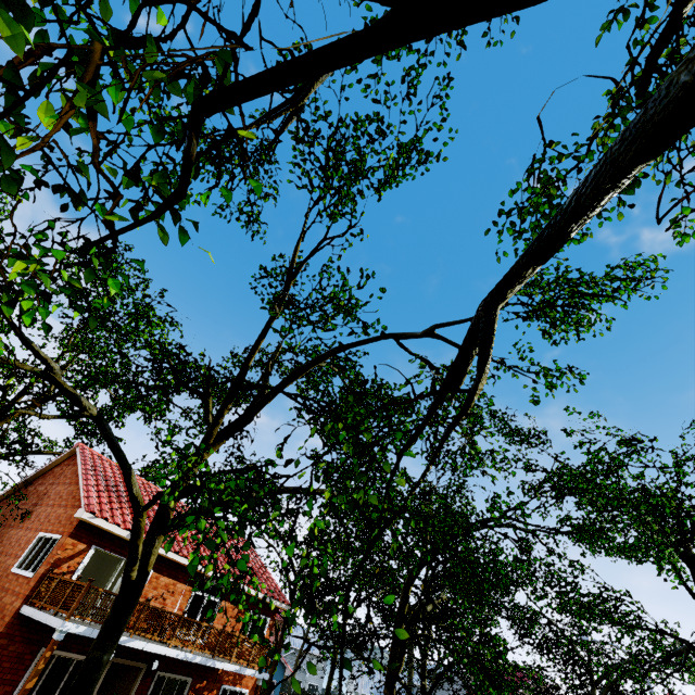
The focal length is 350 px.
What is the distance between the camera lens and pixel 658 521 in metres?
10.2

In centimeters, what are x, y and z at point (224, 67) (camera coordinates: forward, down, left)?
(168, -135, 60)

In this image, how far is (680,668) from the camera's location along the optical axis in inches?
499

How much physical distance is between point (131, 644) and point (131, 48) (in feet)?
53.1

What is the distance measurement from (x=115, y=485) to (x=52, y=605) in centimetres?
615

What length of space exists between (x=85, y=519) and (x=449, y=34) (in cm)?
1844

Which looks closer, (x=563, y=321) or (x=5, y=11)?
(x=5, y=11)

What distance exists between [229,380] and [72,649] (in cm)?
1145

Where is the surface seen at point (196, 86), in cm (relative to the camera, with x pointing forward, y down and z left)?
(189, -142, 82)

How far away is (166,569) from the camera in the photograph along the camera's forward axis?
15758mm

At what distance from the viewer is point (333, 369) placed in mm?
11297

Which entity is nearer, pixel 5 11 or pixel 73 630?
pixel 5 11

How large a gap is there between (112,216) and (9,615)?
54.6 ft

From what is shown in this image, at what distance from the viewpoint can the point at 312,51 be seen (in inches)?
53.7

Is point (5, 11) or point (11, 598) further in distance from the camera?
point (11, 598)

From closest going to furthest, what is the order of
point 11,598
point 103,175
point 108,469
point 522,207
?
point 103,175, point 522,207, point 11,598, point 108,469

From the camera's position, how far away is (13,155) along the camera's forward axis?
1437 millimetres

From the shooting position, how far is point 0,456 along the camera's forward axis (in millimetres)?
18609

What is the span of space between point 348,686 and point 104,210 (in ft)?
293

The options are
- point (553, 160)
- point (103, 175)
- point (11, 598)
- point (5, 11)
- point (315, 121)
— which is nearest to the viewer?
point (5, 11)

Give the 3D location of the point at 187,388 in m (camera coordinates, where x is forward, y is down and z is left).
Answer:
(10.55, 1.24, 4.86)

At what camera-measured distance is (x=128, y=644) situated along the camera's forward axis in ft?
37.6

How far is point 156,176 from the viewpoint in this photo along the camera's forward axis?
2277 millimetres
